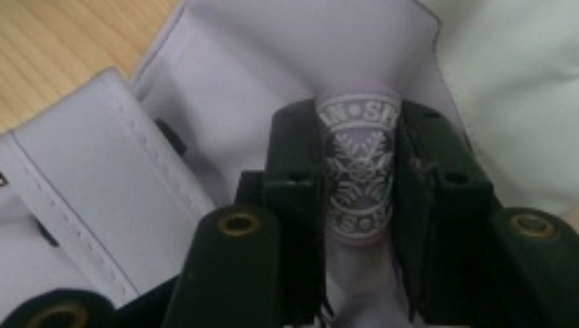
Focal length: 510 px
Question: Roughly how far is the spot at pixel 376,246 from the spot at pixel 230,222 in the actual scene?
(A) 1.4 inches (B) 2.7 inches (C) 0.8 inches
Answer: A

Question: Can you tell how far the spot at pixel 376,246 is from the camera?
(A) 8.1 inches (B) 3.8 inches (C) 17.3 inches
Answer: B

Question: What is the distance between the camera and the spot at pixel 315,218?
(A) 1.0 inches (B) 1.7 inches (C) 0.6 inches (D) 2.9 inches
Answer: D

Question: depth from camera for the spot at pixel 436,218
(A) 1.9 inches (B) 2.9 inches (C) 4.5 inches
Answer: B

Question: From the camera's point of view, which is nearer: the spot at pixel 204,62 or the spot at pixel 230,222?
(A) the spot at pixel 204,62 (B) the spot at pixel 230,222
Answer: B

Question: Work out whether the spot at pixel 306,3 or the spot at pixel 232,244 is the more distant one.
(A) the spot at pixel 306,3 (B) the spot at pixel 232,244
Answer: A

